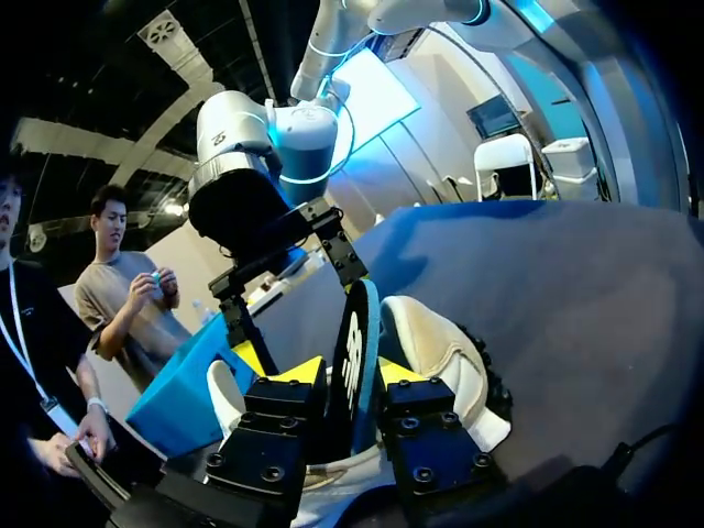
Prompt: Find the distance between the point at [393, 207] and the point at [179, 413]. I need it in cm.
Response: approximately 209.6cm

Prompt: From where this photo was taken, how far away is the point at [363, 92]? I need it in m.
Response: approximately 1.382m

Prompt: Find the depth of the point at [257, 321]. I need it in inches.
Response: approximately 33.0in

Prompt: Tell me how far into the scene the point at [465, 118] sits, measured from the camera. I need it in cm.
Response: approximately 189.0cm

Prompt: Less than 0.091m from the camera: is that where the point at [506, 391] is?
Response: nope

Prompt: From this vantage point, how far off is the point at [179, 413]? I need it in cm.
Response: approximately 25.7cm

